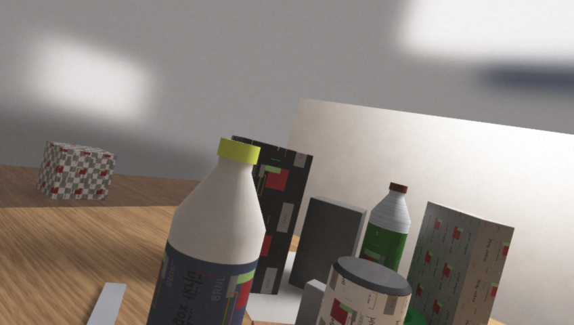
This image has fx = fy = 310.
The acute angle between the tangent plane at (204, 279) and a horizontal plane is 90 deg.
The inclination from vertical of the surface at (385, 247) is 0 deg.
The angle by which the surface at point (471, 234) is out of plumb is 0 deg.
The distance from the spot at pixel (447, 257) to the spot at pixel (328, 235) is 164 millimeters.
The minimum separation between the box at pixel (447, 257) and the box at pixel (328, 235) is 96 millimeters.
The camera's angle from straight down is 88 deg.
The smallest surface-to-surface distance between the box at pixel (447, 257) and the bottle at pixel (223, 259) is 287 millimeters.
